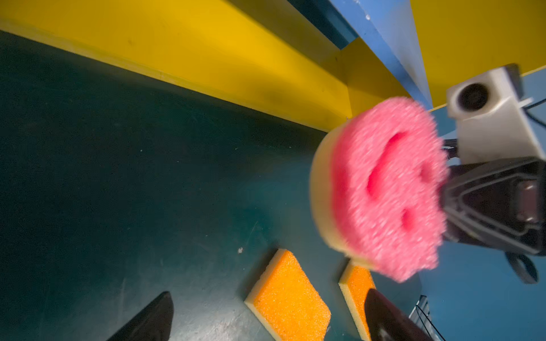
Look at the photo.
**Question:** In the camera's image, would moving the pink smiley sponge at pixel <380, 168> straight to the right head it toward the orange sponge at pixel <283, 300>?
(A) yes
(B) no
**Answer:** B

**Question:** If the pink smiley sponge at pixel <380, 168> is the target, is a leftward correction in the camera view the wrong move?
(A) yes
(B) no
**Answer:** A

**Question:** A shout from the camera bounces off each object. Which of the pink smiley sponge at pixel <380, 168> or the orange sponge at pixel <283, 300> sends its echo back quicker?
(A) the pink smiley sponge
(B) the orange sponge
**Answer:** A

